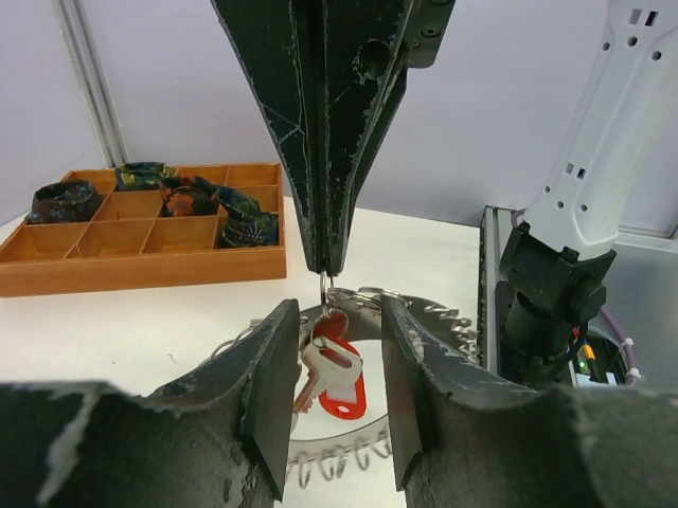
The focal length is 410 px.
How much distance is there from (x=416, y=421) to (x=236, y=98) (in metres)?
0.729

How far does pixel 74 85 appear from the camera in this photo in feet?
2.392

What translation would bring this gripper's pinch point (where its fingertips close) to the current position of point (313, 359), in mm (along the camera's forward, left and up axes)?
(15, 10, -23)

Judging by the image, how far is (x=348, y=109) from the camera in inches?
4.12

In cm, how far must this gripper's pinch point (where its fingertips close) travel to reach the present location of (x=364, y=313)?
2.1

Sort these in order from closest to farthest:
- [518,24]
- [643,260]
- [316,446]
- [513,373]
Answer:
[316,446]
[513,373]
[518,24]
[643,260]

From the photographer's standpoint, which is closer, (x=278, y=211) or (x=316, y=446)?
(x=316, y=446)

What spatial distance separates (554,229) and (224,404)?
34.2 cm

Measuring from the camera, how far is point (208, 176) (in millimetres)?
693

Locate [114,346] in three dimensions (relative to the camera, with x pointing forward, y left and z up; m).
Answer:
(0.441, 0.248, -0.100)

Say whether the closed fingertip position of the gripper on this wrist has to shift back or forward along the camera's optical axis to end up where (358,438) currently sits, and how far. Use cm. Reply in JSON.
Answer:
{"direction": "forward", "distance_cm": 21.4}

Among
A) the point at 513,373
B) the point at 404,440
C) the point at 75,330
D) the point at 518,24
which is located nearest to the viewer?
the point at 404,440

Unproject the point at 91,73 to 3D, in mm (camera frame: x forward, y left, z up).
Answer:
(737, 458, 325)

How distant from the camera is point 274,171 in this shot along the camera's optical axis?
27.96 inches

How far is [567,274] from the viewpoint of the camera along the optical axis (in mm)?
337

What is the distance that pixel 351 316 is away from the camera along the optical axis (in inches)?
6.57

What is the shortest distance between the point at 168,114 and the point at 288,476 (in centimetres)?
67.3

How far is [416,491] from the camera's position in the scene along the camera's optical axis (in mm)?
81

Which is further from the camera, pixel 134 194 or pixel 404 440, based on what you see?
pixel 134 194

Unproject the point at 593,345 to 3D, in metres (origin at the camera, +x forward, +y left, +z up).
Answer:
(0.456, -0.277, -0.103)

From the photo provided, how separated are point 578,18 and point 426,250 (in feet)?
1.192

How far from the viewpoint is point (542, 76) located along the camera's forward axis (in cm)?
58.1

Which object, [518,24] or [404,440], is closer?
[404,440]

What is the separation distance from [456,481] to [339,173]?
83 mm

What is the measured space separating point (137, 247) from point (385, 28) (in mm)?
564

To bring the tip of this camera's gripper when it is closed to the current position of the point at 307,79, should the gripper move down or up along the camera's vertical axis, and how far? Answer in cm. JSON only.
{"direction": "up", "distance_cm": 6.2}

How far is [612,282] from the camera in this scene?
55.0 centimetres
